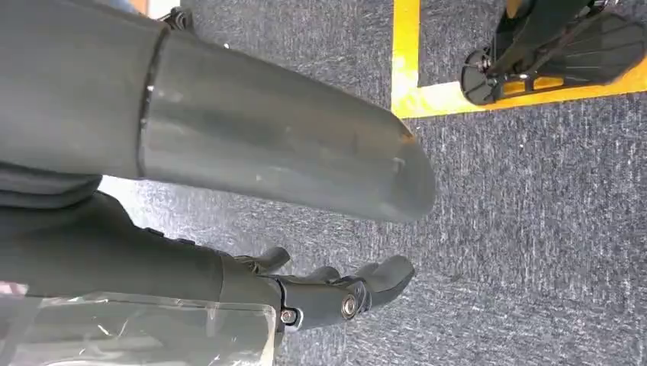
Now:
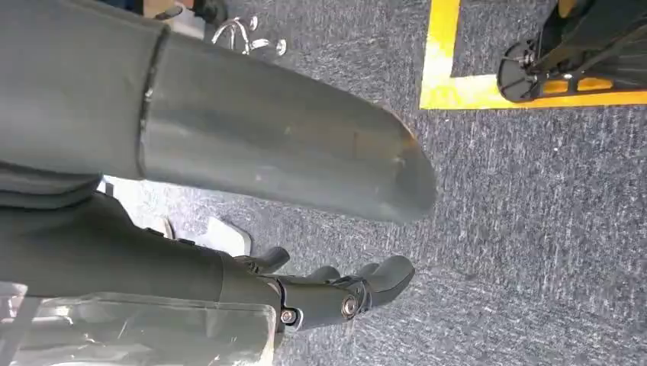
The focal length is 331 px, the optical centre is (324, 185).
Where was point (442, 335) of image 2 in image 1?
[434, 340]
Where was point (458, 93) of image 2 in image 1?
[426, 101]
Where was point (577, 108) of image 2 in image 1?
[536, 106]
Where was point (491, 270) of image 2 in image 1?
[475, 269]
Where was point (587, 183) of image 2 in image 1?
[553, 175]
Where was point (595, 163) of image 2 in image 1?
[558, 155]
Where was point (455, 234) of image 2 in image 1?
[437, 237]
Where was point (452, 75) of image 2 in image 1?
[418, 85]
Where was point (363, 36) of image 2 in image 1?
[332, 55]
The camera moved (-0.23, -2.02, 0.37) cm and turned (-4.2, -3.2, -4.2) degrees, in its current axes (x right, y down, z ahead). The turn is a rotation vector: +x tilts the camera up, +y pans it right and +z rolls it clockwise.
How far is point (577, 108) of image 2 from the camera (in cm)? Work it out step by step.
Same point in image 1: (536, 106)
Lens distortion: small
With the camera's turn undone = (536, 106) rotated by (4.2, 3.2, 4.2) degrees = (574, 94)
Shift in y = 94 - 108 = -14 px
Pixels from centre = 94 - 185 = -91 px
Depth = (focal length * move down - pixels from centre * move ahead) / shift = (331 * (-2.02) - (-91) * 0.37) / (-14) = (-668.62 - (-33.67)) / (-14) = -634.95 / (-14) = 45.4 cm
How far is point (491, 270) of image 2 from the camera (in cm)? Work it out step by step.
Same point in image 1: (475, 269)
Lens distortion: small
With the camera's turn undone = (475, 269) rotated by (4.2, 3.2, 4.2) degrees = (489, 257)
Shift in y = 257 - 270 = -13 px
Pixels from centre = 257 - 185 = 72 px
Depth = (focal length * move down - pixels from centre * move ahead) / shift = (331 * (-2.02) - 72 * 0.37) / (-13) = (-668.62 - 26.64) / (-13) = -695.26 / (-13) = 53.5 cm
